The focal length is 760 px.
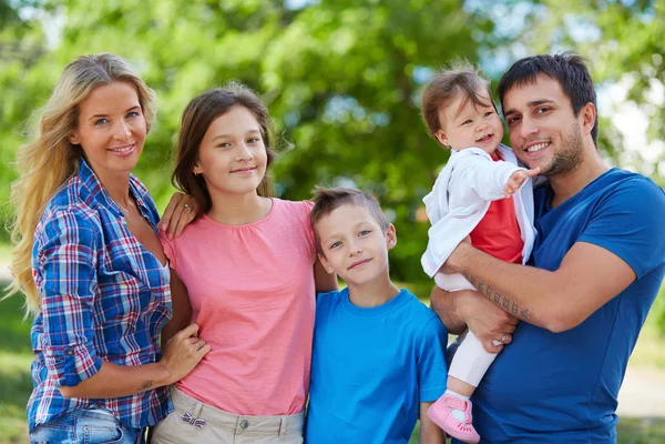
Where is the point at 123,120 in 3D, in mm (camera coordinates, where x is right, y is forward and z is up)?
(-819, 2971, 398)

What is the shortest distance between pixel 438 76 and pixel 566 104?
22.7 inches

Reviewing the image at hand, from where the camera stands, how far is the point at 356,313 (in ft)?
9.95

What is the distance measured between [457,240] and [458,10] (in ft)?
43.0

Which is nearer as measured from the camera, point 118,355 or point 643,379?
point 118,355

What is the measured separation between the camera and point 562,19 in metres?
11.9

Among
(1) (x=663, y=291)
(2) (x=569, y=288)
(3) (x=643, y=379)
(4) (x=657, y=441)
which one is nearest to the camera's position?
(2) (x=569, y=288)

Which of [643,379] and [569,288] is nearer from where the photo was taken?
[569,288]

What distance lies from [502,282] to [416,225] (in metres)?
15.8

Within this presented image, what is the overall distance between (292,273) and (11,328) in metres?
10.5

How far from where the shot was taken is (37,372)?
2867 mm

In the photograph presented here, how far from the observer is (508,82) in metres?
3.04

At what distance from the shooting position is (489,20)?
14930 millimetres

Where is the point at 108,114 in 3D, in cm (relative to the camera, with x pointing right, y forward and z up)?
(-87, 294, 41)

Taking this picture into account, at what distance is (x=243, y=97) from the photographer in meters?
3.17

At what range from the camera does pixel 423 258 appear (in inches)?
123

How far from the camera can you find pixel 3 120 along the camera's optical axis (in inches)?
677

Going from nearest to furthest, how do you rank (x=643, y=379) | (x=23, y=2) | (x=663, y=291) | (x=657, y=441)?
(x=657, y=441) → (x=643, y=379) → (x=663, y=291) → (x=23, y=2)

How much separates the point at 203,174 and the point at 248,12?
12676 millimetres

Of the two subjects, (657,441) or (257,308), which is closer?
(257,308)

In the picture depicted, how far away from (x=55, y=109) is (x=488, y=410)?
6.58ft

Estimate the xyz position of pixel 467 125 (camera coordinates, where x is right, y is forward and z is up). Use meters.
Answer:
(0.55, 3.10, 0.39)

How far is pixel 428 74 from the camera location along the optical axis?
1572 centimetres
